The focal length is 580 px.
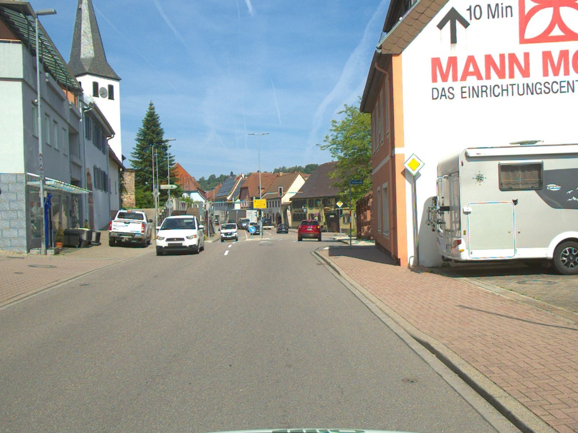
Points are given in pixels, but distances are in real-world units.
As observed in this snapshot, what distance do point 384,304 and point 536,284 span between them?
3.39 metres

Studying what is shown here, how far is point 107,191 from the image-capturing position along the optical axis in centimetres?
4471

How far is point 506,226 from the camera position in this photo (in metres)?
13.3

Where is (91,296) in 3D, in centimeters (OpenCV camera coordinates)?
(-403, 155, 1187)

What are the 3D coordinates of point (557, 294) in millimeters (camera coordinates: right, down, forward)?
(4567, 1262, 9928)

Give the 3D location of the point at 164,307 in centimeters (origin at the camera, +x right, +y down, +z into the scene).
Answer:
(-209, 145, 978)

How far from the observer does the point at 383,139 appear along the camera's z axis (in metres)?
20.1

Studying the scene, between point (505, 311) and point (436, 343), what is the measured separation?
7.96 feet

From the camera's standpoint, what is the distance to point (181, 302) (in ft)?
33.8

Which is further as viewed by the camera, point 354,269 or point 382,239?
point 382,239

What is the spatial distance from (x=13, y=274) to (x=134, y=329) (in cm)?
897

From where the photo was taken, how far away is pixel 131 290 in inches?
486

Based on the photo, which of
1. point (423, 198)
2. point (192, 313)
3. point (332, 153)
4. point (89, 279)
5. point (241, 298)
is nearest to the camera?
point (192, 313)

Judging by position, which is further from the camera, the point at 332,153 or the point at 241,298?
the point at 332,153

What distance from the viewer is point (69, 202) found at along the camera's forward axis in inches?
1169

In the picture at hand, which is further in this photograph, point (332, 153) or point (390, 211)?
point (332, 153)

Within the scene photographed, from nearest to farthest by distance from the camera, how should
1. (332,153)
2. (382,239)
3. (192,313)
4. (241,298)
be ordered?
(192,313) → (241,298) → (382,239) → (332,153)

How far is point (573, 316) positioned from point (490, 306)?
1557 millimetres

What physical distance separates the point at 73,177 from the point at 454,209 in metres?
23.0

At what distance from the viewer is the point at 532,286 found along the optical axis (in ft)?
37.8

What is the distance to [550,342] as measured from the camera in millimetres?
6219

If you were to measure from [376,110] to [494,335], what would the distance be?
16032mm

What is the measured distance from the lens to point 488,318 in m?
8.16
